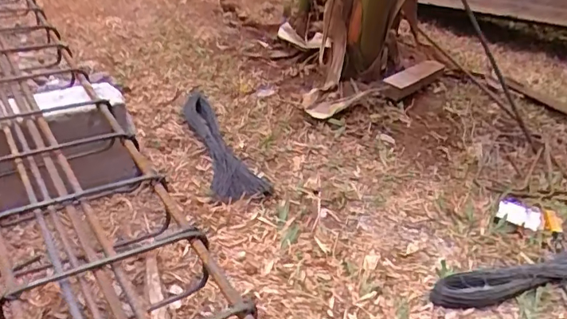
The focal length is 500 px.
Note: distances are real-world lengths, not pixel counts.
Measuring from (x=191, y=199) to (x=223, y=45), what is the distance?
1.953 ft

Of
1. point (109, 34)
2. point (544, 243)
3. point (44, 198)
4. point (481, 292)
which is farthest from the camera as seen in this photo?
point (109, 34)

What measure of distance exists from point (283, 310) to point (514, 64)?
116.3 centimetres

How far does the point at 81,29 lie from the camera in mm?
1491

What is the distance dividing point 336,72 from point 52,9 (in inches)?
39.99

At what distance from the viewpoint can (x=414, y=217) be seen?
975 mm

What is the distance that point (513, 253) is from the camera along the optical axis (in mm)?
912

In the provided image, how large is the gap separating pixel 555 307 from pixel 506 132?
1.671 ft

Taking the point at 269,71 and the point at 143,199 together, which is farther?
the point at 269,71

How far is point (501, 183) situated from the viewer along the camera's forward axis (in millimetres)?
1058

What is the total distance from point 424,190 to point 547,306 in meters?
0.32

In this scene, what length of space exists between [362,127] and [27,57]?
92.9 centimetres

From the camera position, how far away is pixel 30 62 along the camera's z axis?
1339mm

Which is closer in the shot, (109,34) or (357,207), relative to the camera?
(357,207)

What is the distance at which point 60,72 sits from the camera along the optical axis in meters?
1.26

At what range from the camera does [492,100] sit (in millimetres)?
1222

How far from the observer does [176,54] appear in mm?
1435

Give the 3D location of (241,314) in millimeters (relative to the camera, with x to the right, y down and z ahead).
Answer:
(-45, 167, 536)

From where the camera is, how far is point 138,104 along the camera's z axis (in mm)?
1219

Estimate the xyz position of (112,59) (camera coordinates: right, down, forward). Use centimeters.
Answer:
(-47.0, -27.5, 137.4)

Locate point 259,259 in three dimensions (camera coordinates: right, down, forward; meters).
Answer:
(-0.043, 0.176, 0.877)

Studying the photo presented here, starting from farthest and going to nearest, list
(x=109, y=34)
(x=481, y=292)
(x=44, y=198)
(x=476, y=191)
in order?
(x=109, y=34)
(x=476, y=191)
(x=481, y=292)
(x=44, y=198)

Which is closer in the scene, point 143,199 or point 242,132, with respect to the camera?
point 143,199
